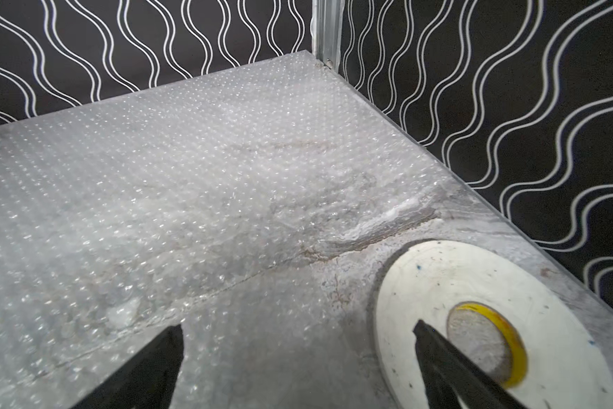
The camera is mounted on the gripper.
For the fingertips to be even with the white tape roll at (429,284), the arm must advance 59 millimeters.
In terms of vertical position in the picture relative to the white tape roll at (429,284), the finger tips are further down.
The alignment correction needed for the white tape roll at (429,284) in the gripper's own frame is 85 millimeters right and 27 millimeters down.
